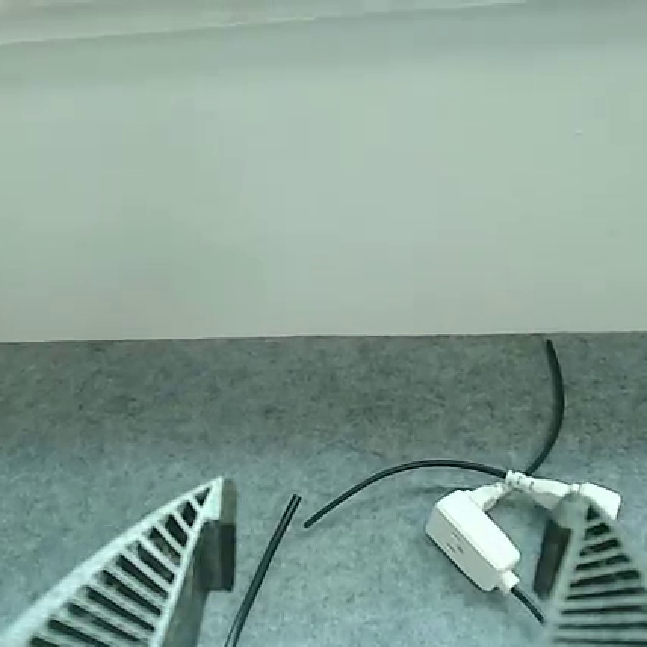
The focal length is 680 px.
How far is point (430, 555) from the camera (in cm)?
38.6
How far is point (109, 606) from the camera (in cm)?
9.3
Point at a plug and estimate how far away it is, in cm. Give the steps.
Location: (460, 528)
Opposite edges: (438, 502), (515, 584)
Apparent size = sqrt((515 - 438)^2 + (584 - 502)^2) = 112 px
Real size ≈ 5.7 cm
Distance = focal length * real size / apparent size = 680 * 5.7 / 112 = 34.6 cm
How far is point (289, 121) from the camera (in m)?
0.388
